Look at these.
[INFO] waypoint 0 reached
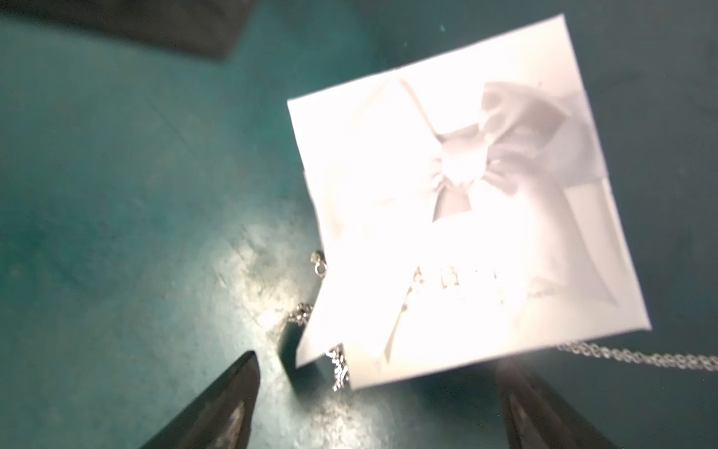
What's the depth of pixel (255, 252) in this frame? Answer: ~11.3 cm
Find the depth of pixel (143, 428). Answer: ~12.1 cm
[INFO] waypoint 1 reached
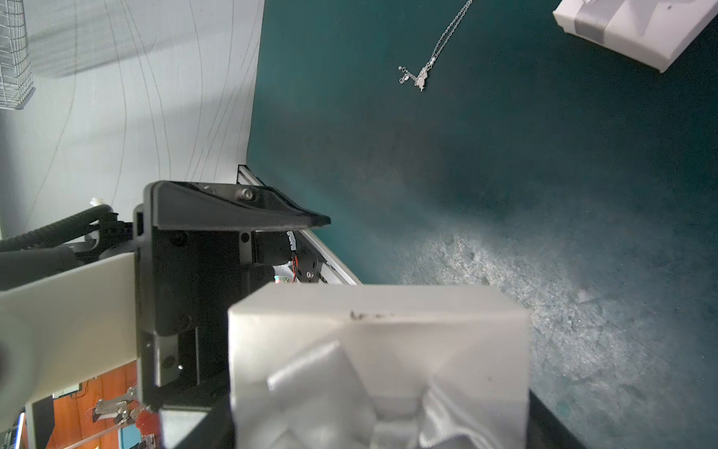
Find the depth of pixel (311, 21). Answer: ~44.5 cm
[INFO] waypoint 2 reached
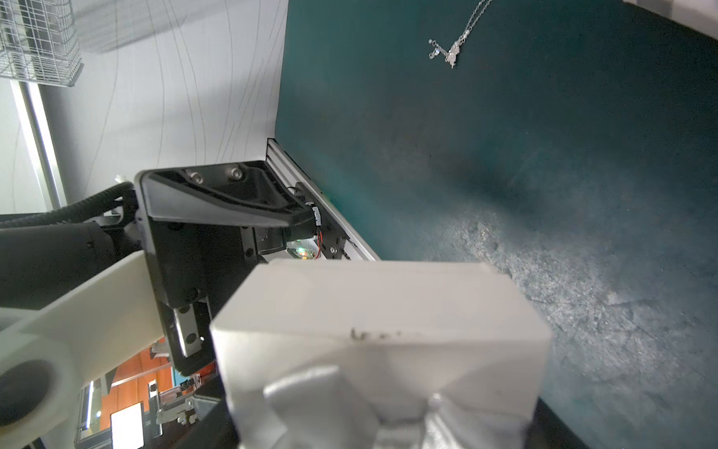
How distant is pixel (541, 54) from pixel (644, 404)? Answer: ~25.3 cm
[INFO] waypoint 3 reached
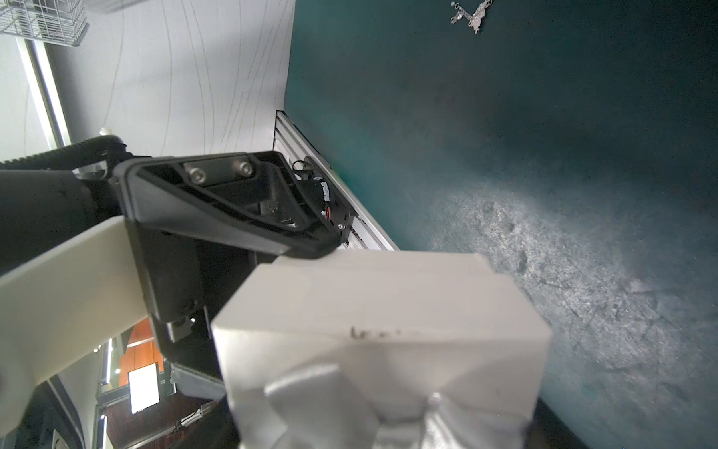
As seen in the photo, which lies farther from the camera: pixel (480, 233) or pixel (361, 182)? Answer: pixel (361, 182)
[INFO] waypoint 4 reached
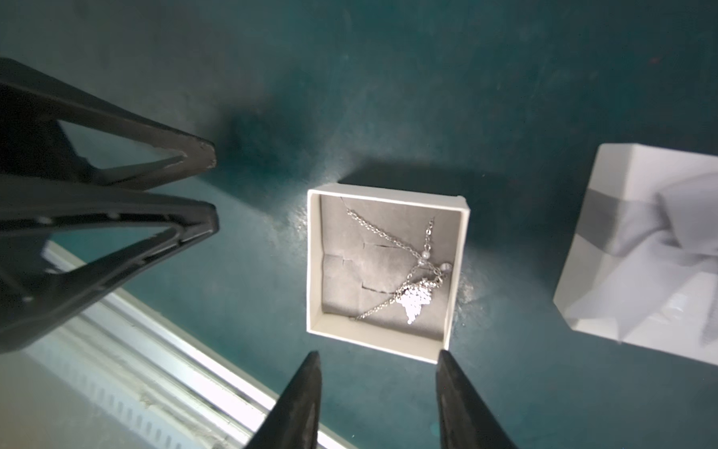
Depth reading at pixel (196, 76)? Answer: ~16.7 cm
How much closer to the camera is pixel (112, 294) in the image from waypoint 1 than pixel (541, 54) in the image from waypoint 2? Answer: 7.1 cm
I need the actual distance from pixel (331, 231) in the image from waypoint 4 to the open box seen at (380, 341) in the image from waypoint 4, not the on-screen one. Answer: ~6.4 cm
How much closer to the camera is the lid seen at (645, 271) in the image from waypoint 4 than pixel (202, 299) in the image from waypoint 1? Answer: 5.3 cm
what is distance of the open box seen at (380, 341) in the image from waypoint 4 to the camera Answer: ~15.4 cm
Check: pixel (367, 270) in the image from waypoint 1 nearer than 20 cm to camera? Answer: no
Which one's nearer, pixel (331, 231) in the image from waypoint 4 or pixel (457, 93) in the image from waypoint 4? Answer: pixel (457, 93) in the image from waypoint 4
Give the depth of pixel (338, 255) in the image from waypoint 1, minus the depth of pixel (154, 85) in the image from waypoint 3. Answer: -12.4 cm
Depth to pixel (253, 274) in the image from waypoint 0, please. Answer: ~11.3 cm
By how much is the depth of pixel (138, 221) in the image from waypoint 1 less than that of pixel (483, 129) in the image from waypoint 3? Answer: 10.5 cm
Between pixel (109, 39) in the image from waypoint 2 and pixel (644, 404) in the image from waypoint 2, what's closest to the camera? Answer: pixel (644, 404) in the image from waypoint 2
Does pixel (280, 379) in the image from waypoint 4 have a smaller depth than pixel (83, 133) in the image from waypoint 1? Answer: yes
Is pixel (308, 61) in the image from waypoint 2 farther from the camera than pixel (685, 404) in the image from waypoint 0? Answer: yes
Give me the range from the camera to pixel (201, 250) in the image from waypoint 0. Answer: ~11.7 cm
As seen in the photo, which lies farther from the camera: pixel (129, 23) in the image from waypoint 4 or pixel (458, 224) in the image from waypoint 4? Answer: pixel (129, 23) in the image from waypoint 4
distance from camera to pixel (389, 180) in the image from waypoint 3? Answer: ~37.0 cm
